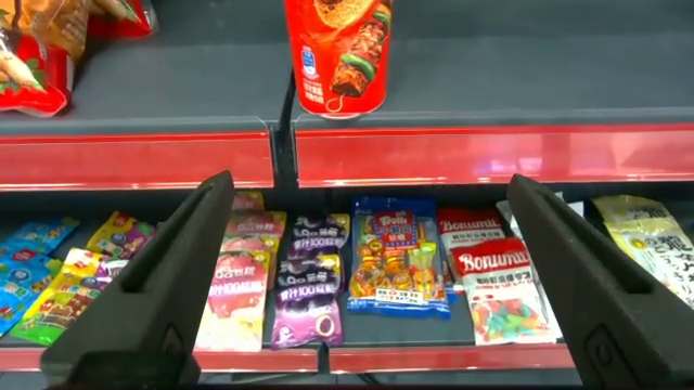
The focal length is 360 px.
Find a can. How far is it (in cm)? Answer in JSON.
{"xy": [338, 27], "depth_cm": 19.9}
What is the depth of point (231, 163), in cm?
24.7
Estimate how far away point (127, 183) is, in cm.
25.5
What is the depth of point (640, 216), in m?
0.665
